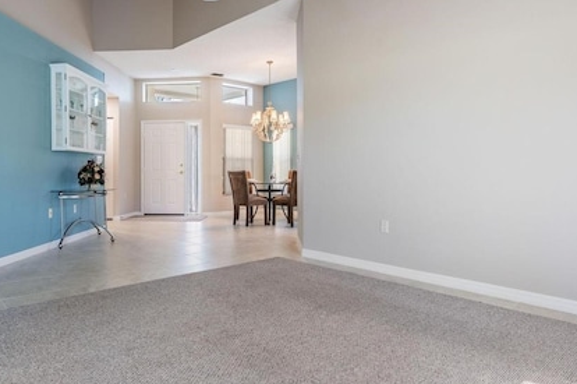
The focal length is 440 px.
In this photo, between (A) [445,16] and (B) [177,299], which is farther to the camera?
(A) [445,16]

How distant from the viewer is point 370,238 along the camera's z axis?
4.29m

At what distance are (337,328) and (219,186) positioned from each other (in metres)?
6.64

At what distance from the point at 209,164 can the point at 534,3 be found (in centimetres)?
642

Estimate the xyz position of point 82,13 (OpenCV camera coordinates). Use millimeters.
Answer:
(-2766, -2405, 5454)

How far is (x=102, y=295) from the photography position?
3134mm

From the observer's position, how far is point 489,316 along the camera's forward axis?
3.08 meters

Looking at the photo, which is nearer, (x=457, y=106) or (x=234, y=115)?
(x=457, y=106)

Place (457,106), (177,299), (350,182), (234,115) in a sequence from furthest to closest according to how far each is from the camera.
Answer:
(234,115)
(350,182)
(457,106)
(177,299)

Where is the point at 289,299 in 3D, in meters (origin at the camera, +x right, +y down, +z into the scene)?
(-0.01, 0.77, 3.22)

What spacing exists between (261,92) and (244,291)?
23.1ft

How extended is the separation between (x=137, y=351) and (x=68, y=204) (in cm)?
378

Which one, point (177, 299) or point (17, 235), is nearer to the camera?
point (177, 299)

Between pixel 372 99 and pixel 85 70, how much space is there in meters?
4.03

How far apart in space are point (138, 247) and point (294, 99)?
5290mm

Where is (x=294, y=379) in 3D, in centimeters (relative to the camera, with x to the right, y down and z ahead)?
(2, 84, 201)

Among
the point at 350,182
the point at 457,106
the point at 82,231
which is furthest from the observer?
the point at 82,231

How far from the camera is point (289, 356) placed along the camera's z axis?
2243 millimetres

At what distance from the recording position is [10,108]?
4.00 metres

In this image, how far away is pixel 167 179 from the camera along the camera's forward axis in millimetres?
8637

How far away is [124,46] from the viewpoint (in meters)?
5.98

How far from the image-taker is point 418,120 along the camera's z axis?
3928 mm

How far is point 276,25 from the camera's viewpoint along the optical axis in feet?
18.4
